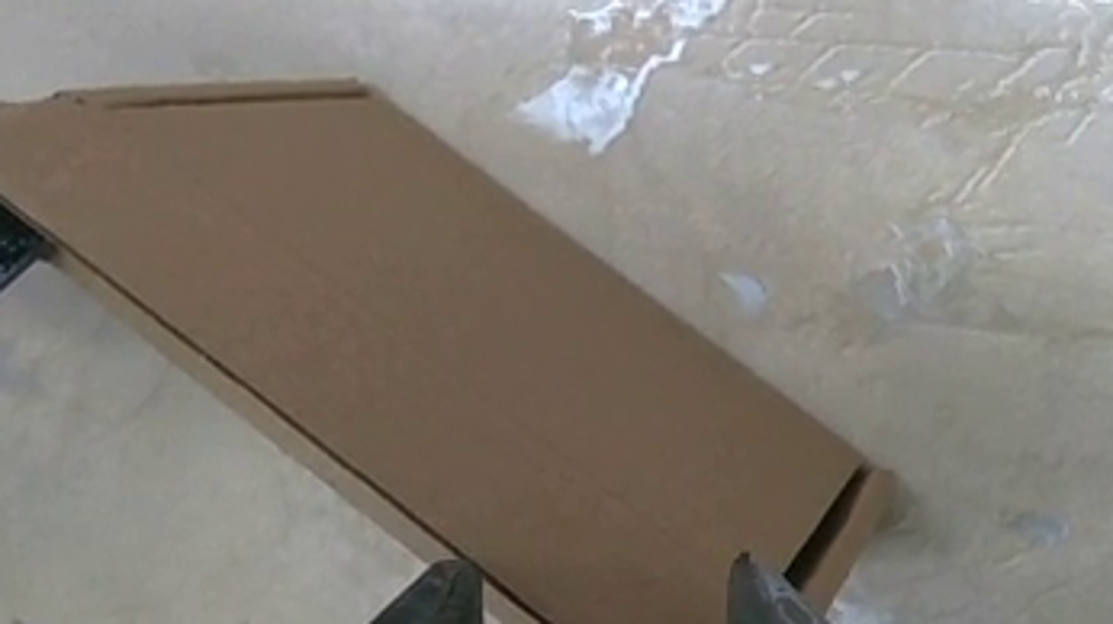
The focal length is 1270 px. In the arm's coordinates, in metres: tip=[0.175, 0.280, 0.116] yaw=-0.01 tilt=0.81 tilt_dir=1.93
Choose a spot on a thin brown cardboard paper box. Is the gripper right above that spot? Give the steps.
Thin brown cardboard paper box: at (416, 336)
Where the gripper would land: (715, 514)
Error right in the image ≈ -0.045 m
Error up in the image ≈ 0.027 m
Image right, in the arm's axes = (cos(yaw), sin(yaw)) = (cos(-0.01), sin(-0.01)) = (1.000, -0.010)
Image up, in the arm's axes = (-sin(yaw), cos(yaw)) = (0.010, 1.000)
Move = error right × image right + error up × image up = -0.045 × (1.000, -0.010) + 0.027 × (0.010, 1.000) = (-0.045, 0.027) m
Goal = tip + move = (0.175, 0.280) + (-0.045, 0.027) = (0.130, 0.307) m
Length of the move = √((-0.045)² + 0.027²) = 0.052 m
Lined up (within 0.02 m)? 0.052 ≥ 0.02, so no
